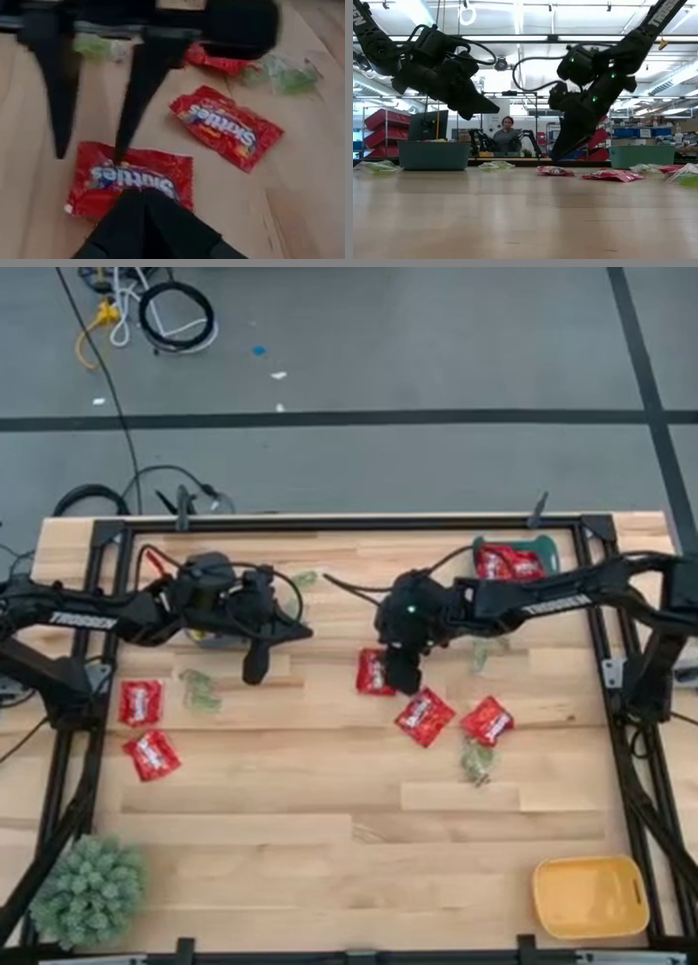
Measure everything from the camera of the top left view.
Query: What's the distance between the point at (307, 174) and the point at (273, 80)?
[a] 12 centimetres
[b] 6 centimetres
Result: [a]
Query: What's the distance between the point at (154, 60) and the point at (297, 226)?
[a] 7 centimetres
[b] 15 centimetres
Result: [b]
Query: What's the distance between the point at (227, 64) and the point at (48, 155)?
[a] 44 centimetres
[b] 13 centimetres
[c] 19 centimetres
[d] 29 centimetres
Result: [c]
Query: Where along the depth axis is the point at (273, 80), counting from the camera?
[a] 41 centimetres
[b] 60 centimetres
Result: [a]
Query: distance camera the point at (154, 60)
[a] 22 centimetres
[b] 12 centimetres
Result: [a]
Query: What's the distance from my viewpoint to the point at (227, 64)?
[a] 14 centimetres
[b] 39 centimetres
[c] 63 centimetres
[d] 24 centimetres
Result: [b]
